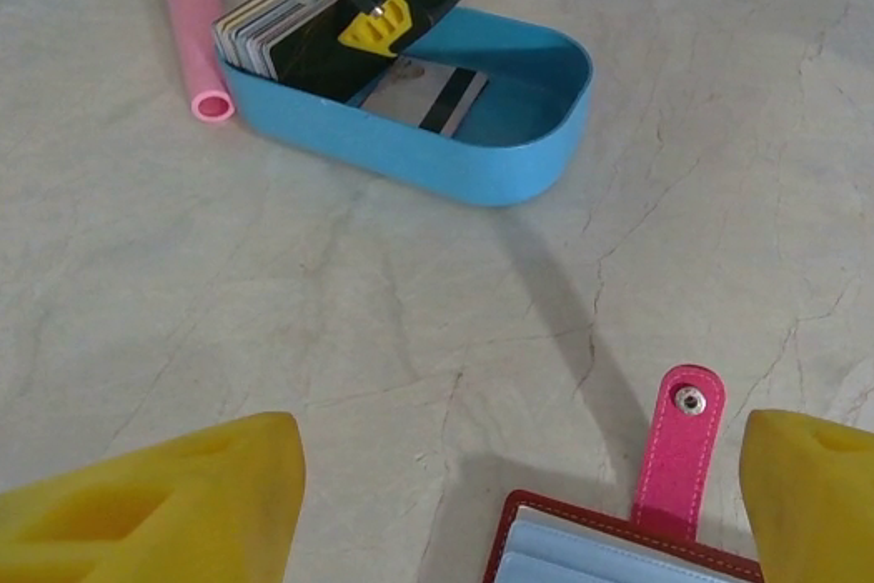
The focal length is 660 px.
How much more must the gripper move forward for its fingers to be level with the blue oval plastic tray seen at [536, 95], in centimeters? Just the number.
28.8
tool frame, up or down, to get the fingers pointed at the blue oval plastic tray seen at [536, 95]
down
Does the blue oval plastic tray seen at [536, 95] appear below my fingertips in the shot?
no
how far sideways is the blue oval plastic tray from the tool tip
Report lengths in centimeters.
right by 1.2
